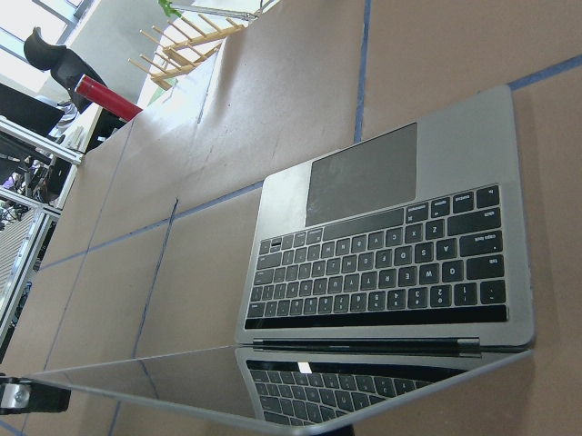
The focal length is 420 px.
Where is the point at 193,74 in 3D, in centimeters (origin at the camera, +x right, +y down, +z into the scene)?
(-22.7, -32.8, 96.6)

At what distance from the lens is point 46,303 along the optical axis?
1.085m

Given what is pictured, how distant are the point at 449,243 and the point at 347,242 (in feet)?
0.341

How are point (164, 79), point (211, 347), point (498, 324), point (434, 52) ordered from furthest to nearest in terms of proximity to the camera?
point (164, 79) > point (211, 347) > point (434, 52) > point (498, 324)

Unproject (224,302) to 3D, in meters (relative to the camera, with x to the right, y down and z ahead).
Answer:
(-0.085, 0.108, 0.526)

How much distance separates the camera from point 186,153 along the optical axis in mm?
807

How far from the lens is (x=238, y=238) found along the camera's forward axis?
562 mm

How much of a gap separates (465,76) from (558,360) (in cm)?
25.9

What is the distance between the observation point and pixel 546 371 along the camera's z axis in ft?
0.839

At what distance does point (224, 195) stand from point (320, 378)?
432 millimetres

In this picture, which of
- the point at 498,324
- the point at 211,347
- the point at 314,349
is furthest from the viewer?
the point at 211,347

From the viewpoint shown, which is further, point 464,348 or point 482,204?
point 482,204

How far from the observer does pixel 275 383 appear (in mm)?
229

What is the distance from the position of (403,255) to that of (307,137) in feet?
0.785

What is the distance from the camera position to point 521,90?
34.4 centimetres

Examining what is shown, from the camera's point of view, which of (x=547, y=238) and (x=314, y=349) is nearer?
(x=547, y=238)

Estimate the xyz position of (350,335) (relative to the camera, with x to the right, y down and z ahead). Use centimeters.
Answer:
(5.0, 10.2, 35.9)

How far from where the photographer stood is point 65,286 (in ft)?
3.353

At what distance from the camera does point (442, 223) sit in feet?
1.113

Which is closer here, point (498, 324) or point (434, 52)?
point (498, 324)

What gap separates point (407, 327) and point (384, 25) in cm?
37.2

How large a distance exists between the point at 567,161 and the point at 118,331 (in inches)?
26.81

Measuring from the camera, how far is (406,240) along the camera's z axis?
1.175 ft
